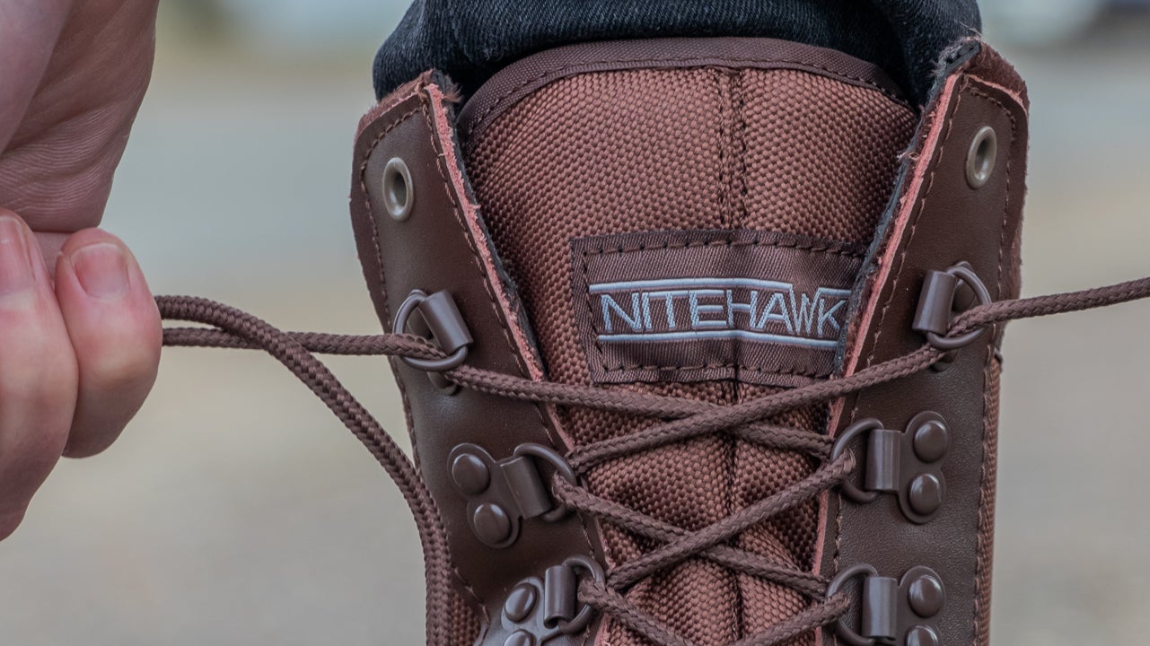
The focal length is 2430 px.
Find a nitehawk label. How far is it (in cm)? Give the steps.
Pixel: (711, 304)
Endpoints: (576, 307), (848, 304)
Size in pixels = sqrt((848 - 576)^2 + (307 - 304)^2) = 272 px
Real size ≈ 4.8 cm
Depth = focal length * real size / size in pixels = 2430 * 4.8 / 272 = 42.9 cm
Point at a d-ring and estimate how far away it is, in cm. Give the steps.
Pixel: (982, 301)
Endpoints: (951, 350), (975, 274)
Size in pixels = sqrt((975 - 951)^2 + (350 - 274)^2) = 80 px
Real size ≈ 1.4 cm
Depth = focal length * real size / size in pixels = 2430 * 1.4 / 80 = 42.5 cm
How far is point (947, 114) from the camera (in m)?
0.43
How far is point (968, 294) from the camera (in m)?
0.44
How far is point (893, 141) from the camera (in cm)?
43.7
